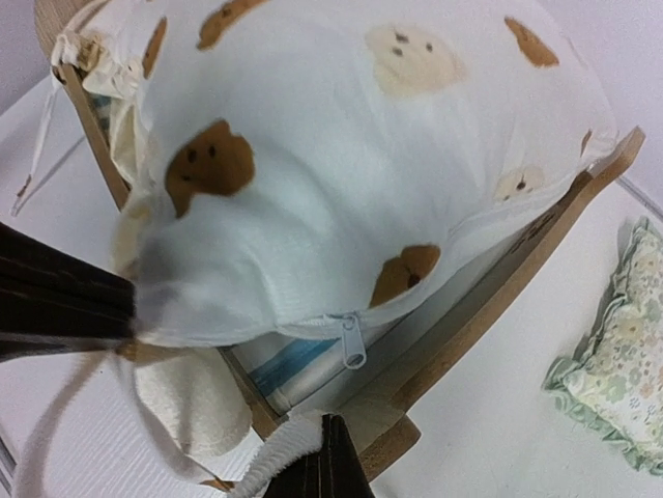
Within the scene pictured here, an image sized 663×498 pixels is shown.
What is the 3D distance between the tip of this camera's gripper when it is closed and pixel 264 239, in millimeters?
57

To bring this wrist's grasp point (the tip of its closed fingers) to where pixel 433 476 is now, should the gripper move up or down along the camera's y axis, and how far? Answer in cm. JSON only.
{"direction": "down", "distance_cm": 12.8}

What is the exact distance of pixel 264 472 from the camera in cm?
6.7

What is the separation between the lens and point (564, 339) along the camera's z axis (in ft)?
0.936

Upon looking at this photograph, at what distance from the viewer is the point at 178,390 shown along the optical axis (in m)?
0.107

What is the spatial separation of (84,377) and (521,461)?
1.290 feet

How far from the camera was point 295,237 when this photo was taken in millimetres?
96

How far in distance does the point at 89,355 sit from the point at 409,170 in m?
0.314

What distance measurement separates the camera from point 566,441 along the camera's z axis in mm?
241

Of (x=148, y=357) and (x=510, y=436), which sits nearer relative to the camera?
(x=148, y=357)

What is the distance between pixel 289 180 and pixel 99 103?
0.965 feet

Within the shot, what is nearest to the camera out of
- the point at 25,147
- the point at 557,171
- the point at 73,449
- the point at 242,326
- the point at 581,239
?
the point at 242,326

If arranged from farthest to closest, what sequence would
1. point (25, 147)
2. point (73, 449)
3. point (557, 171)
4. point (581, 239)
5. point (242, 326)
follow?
point (25, 147) > point (581, 239) > point (73, 449) > point (557, 171) > point (242, 326)

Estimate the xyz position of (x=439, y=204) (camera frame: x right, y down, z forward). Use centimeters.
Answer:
(3.8, -1.5, 11.2)

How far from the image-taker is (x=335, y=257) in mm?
97

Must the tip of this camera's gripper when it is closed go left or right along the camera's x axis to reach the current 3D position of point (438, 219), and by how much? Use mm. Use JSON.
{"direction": "right", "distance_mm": 38}

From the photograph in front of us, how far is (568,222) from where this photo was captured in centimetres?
22.7

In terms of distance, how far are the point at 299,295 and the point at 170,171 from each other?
0.213ft

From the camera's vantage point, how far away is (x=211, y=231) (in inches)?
3.78

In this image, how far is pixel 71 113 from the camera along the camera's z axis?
0.410 m

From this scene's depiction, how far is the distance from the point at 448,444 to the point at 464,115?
0.249 metres

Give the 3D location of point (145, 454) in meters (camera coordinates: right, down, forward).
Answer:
(-0.147, 0.168, 0.234)

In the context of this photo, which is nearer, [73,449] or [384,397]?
[384,397]

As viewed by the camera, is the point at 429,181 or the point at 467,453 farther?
the point at 467,453

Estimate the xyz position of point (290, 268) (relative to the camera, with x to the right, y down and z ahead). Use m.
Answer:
(-0.009, 0.005, 0.095)

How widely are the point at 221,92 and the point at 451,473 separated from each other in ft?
0.981

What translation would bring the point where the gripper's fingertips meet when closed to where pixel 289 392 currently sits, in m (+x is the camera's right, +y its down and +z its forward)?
(-0.022, 0.042, 0.130)
